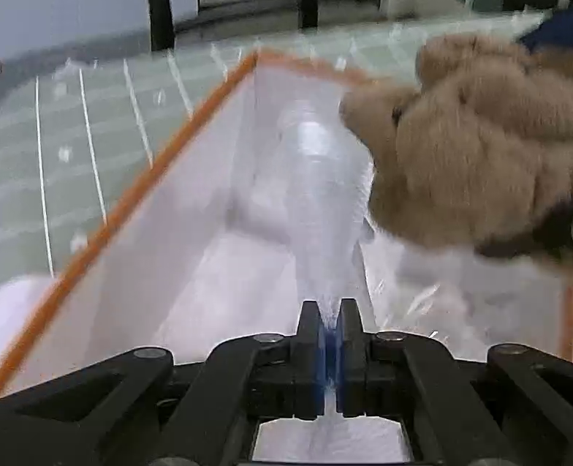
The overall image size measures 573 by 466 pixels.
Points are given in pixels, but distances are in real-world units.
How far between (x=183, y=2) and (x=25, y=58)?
1.996 feet

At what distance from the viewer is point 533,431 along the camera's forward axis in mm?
73

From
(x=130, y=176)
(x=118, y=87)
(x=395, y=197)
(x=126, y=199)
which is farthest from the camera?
(x=118, y=87)

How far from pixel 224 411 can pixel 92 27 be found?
1.935m

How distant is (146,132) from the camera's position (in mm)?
445

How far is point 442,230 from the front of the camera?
0.620 feet

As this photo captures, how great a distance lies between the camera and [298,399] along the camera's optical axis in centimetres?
10.0

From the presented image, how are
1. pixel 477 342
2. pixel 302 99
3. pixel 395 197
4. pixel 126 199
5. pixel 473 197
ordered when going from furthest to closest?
1. pixel 302 99
2. pixel 477 342
3. pixel 126 199
4. pixel 395 197
5. pixel 473 197

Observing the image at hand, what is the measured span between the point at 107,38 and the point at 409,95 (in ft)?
6.021

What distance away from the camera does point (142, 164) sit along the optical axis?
41.9 centimetres

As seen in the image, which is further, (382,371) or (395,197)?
(395,197)

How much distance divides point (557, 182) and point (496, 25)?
53.3 cm

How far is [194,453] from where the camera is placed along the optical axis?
0.218 ft

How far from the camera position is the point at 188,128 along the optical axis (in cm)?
28.4

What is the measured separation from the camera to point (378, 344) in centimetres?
10.8

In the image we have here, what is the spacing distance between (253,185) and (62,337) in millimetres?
214

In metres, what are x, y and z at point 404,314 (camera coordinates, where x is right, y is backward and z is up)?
(0.072, -0.328, -0.051)

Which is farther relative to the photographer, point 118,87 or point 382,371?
point 118,87

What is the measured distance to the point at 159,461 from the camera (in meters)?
0.065

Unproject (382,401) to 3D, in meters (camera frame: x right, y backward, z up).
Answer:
(0.018, -0.101, -0.033)

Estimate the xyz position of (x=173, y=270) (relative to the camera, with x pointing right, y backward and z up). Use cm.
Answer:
(-6.6, -31.5, -2.2)

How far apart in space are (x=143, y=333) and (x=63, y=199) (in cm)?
15.0

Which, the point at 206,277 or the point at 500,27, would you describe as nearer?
the point at 206,277
